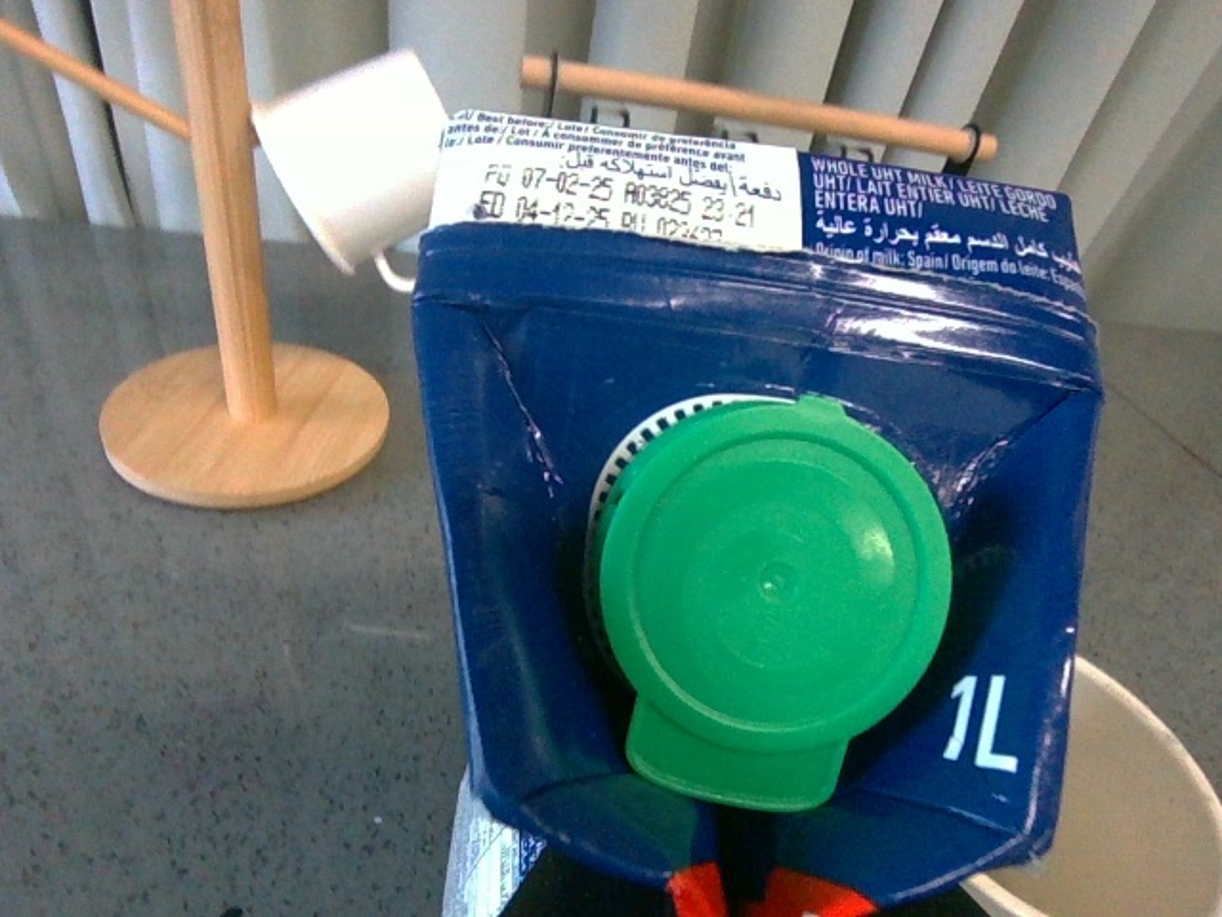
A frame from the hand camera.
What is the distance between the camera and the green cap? 0.069 metres
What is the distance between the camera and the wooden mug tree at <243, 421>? 0.357 metres
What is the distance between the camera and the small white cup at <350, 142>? 0.283 metres
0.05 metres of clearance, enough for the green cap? yes
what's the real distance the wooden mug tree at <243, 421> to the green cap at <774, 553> 0.345 metres
